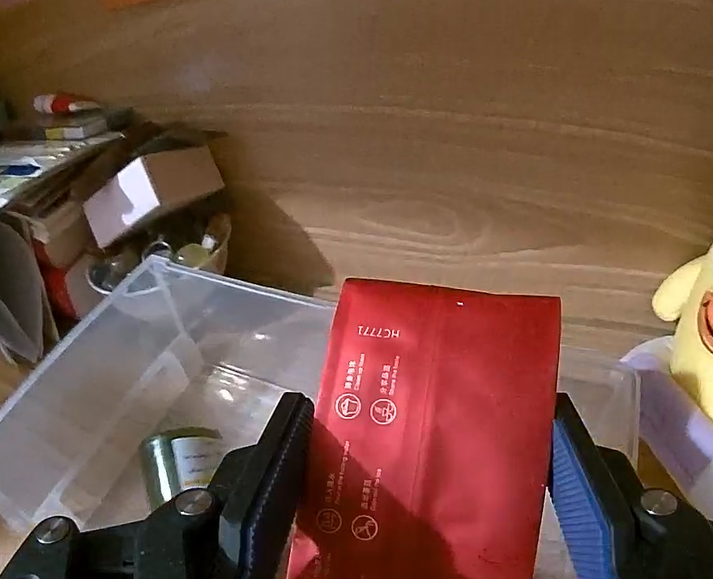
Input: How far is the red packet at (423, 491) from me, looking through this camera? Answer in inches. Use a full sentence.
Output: The z-distance from the camera to the red packet at (423, 491) is 3.9 inches.
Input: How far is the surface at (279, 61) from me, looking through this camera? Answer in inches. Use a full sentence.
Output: The z-distance from the camera to the surface at (279, 61) is 11.0 inches.
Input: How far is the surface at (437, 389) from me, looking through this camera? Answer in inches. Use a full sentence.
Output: The z-distance from the camera to the surface at (437, 389) is 4.3 inches.
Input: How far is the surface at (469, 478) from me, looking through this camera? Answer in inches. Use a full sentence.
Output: The z-distance from the camera to the surface at (469, 478) is 3.9 inches.
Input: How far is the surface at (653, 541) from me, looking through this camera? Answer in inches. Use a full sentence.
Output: The z-distance from the camera to the surface at (653, 541) is 2.5 inches.
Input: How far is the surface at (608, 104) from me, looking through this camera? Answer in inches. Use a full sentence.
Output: The z-distance from the camera to the surface at (608, 104) is 8.8 inches.
